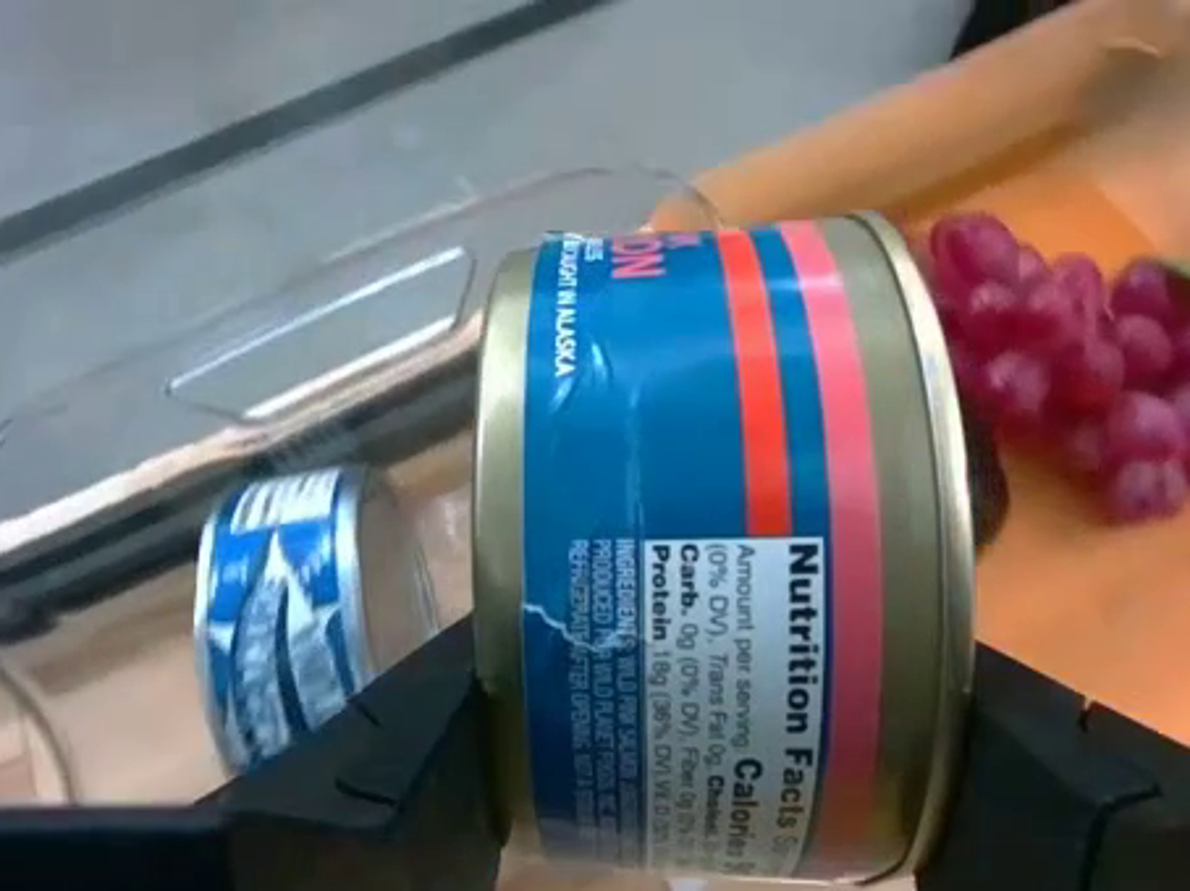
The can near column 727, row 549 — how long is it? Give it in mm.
Based on the photo, the length of the can near column 727, row 549 is estimated at 67 millimeters.
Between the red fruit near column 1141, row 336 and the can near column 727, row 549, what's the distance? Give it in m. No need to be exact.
The 3D distance between the red fruit near column 1141, row 336 and the can near column 727, row 549 comes to 0.20 meters.
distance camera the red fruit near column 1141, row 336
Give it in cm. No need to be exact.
The range from the camera to the red fruit near column 1141, row 336 is 22 centimeters.
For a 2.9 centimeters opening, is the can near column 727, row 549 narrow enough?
No.
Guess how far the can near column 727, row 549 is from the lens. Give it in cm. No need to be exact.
The camera sees the can near column 727, row 549 at a depth of 7 centimeters.
